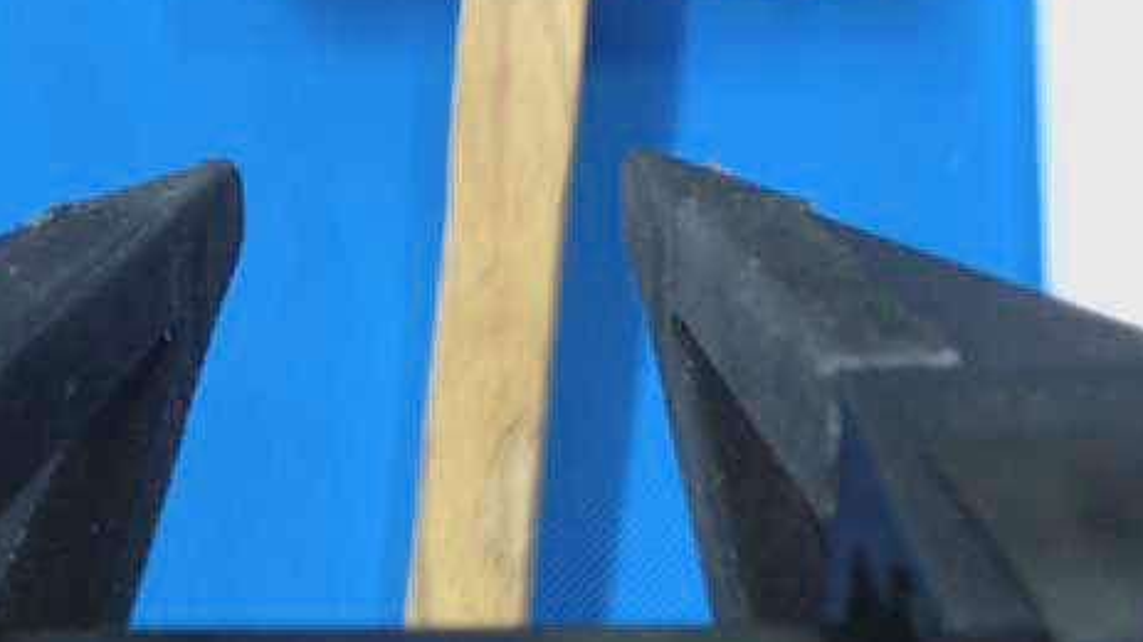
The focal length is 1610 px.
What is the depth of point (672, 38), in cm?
29.8
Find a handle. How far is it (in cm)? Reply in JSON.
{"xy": [507, 309], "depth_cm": 25.8}
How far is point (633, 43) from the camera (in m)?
0.30
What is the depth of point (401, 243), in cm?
28.2
